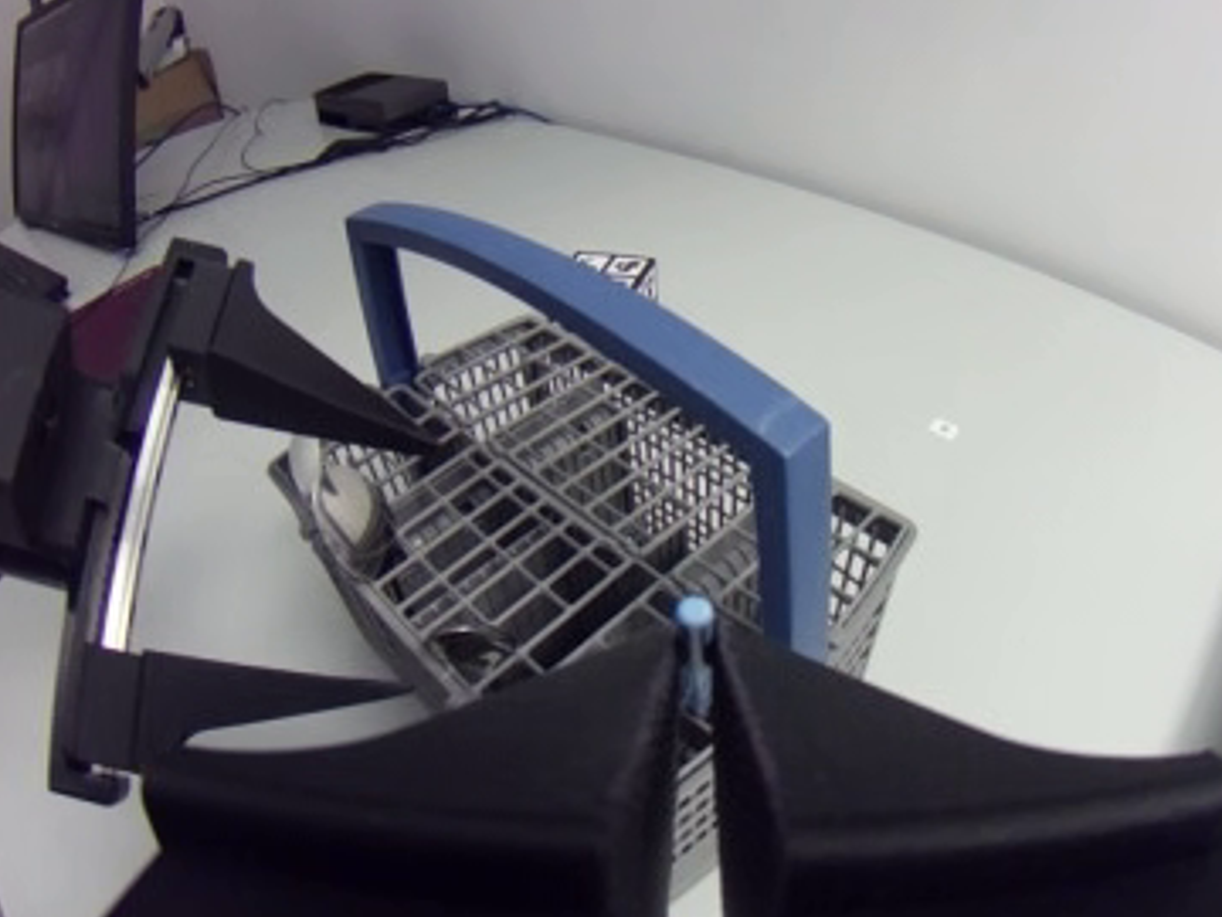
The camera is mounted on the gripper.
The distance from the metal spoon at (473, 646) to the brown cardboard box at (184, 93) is 232.9 cm.
